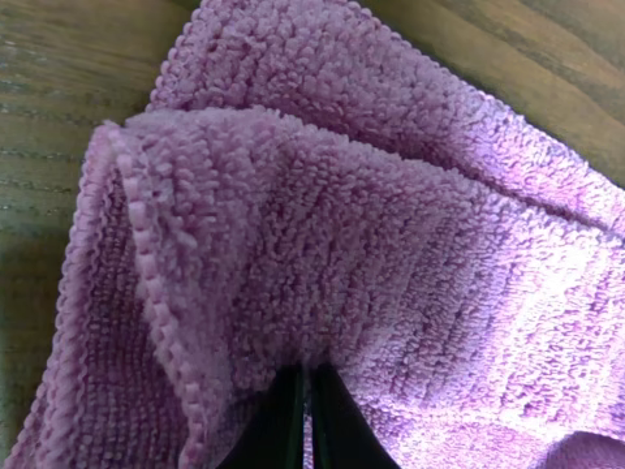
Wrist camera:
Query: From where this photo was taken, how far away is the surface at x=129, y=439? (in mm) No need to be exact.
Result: 77
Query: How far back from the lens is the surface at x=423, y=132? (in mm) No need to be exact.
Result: 101
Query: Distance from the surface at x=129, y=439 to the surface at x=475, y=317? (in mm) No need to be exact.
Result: 84
